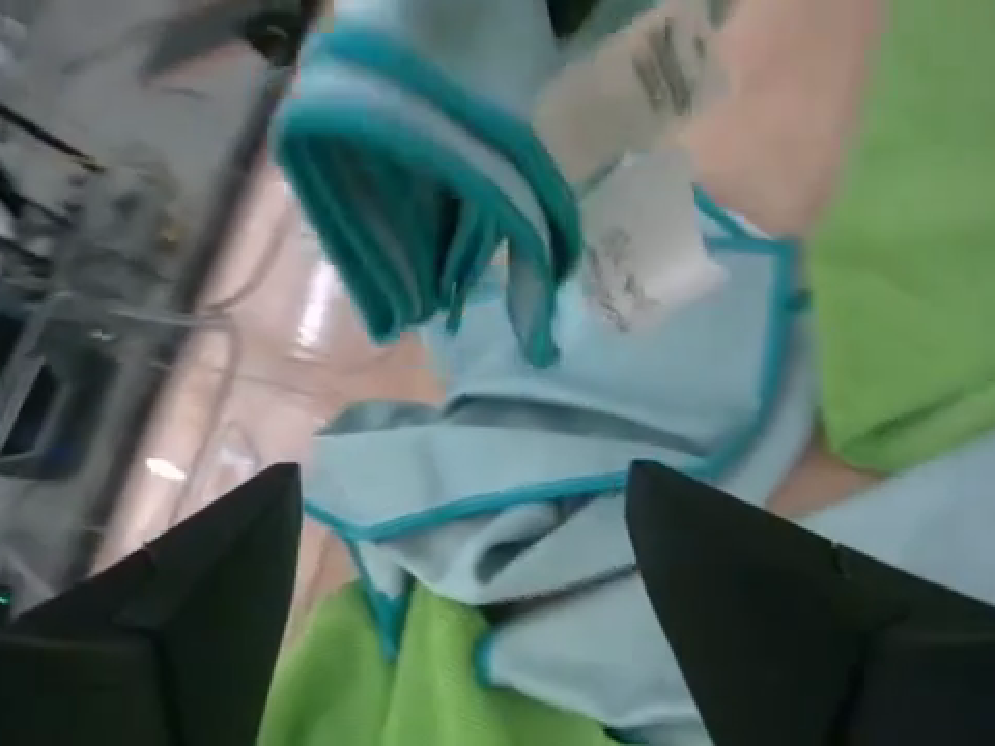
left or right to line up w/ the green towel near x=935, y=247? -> For the green towel near x=935, y=247, it's right.
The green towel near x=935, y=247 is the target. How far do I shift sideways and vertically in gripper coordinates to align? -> Go 16.3 centimeters right and 2.2 centimeters up.
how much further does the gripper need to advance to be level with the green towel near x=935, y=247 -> 12.3 centimeters.
